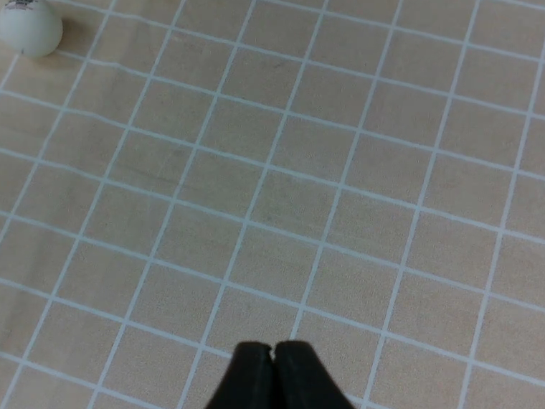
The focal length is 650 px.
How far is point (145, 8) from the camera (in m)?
0.454
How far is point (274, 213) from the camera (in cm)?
39.7
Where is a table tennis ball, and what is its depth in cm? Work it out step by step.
Pixel: (27, 20)
Edges: (11, 45), (51, 5)
Apparent size = sqrt((51 - 11)**2 + (45 - 5)**2) = 57 px
True size ~ 3.7 cm
Distance = focal length * true size / apparent size = 650 * 3.7 / 57 = 42.2 cm
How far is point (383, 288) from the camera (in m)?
0.376
